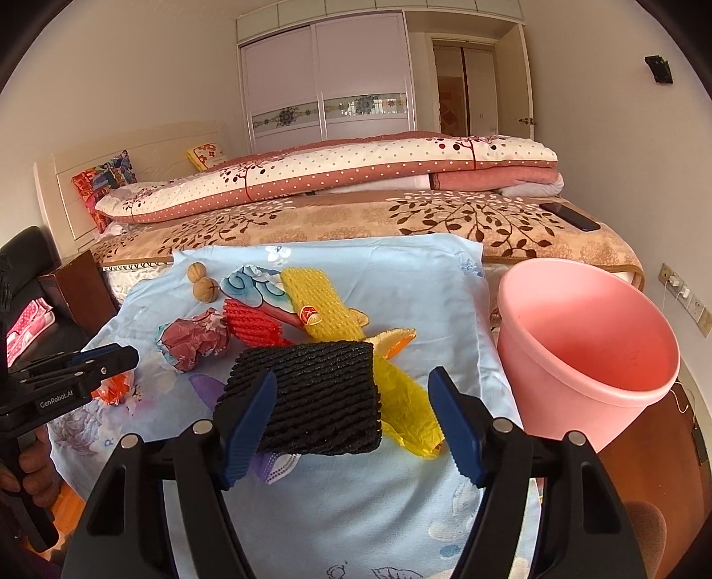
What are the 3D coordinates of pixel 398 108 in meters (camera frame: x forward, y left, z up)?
(2.041, -0.409, 1.790)

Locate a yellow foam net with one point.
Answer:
(321,299)

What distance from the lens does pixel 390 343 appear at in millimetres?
219

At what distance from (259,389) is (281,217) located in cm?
54.9

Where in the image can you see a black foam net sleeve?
[312,397]

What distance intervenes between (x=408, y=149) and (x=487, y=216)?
258 millimetres

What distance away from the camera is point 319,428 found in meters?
0.12

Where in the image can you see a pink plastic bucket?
(588, 352)

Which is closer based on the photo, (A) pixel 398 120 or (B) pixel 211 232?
(B) pixel 211 232

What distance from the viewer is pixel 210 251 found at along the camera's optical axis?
0.44m

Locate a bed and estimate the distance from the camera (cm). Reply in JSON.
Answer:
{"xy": [356, 223], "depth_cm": 49.2}

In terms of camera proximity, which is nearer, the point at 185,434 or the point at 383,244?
the point at 185,434

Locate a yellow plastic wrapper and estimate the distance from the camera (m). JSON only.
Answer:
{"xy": [410, 410], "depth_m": 0.145}

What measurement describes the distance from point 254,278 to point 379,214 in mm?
354

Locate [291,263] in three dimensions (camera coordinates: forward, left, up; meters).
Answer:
(0.397, 0.092, 0.057)

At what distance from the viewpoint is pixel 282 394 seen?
145mm

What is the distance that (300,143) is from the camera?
2419 mm

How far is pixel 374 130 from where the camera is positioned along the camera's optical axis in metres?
2.22

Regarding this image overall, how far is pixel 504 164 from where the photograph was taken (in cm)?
53.0

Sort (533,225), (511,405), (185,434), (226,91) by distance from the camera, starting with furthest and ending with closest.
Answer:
(226,91)
(533,225)
(511,405)
(185,434)

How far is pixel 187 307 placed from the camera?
32.5cm

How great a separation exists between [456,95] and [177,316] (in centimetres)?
369.3
